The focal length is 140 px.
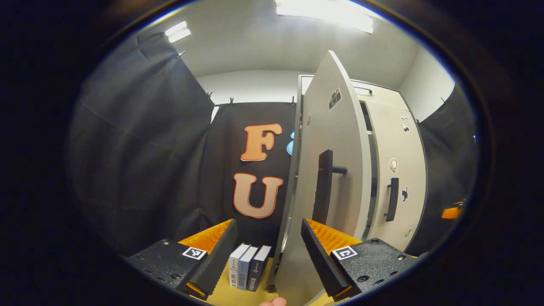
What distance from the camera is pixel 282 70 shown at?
5.628ft

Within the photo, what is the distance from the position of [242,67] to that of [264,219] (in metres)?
2.32

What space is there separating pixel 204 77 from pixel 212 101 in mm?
1501

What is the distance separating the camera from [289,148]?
804 millimetres

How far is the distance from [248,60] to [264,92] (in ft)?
2.72

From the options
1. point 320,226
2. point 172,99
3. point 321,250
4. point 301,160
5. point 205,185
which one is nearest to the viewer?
point 321,250

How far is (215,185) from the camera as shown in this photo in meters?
0.77

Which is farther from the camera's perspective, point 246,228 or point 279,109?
point 279,109

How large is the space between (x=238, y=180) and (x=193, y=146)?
0.36 metres

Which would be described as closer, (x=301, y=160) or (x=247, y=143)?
(x=301, y=160)

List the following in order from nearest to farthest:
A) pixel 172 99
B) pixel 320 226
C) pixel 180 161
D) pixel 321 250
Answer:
pixel 321 250 → pixel 320 226 → pixel 172 99 → pixel 180 161

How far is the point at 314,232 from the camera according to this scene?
105 mm

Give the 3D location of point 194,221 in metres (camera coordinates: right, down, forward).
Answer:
(-0.439, 0.435, 0.607)

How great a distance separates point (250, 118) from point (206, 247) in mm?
941

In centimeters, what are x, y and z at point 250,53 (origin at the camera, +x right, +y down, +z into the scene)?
(-30.9, -171.4, 147.0)

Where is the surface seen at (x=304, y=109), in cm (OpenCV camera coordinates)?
(10.6, -16.1, 39.8)

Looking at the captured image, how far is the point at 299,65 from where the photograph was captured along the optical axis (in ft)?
5.29

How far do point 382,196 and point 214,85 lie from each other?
89.46 inches

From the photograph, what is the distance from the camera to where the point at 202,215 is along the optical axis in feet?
2.23

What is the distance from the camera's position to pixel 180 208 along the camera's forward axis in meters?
0.55

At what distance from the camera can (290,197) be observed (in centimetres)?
32.5

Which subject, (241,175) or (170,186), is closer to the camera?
(170,186)

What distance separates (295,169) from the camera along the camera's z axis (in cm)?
34.5
